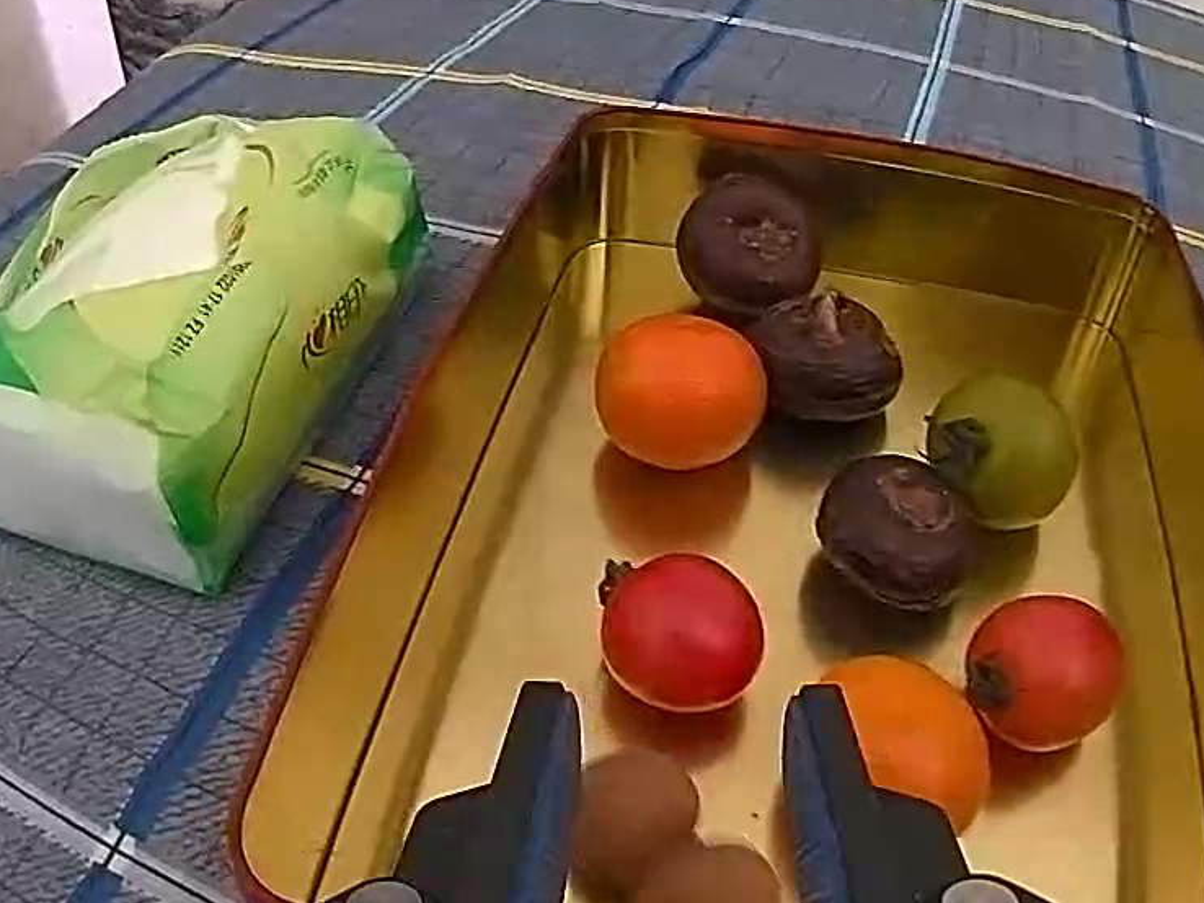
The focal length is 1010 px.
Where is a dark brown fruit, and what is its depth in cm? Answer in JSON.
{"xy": [894, 523], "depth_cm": 20.8}
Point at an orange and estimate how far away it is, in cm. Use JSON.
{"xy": [676, 384], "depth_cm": 22.3}
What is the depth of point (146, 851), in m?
0.167
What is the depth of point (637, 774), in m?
0.172
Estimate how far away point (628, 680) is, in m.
0.186
